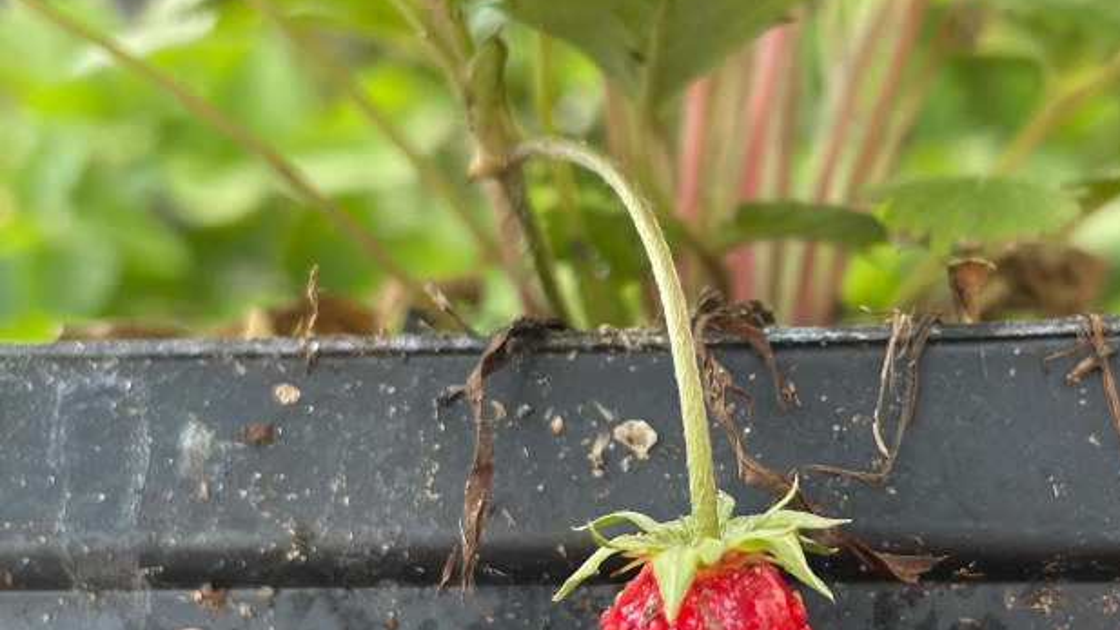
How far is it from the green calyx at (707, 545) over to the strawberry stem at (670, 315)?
roughly 0.5 inches
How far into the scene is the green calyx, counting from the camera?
Looks like 4.3 inches.
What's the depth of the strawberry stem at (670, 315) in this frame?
Somewhere near 4.4 inches.
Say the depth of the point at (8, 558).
It's 5.3 inches away.
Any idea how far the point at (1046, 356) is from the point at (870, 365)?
They're about 0.4 inches apart.
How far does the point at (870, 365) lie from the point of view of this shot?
It's roughly 5.0 inches from the lens.
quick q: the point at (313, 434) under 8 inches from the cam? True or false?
true
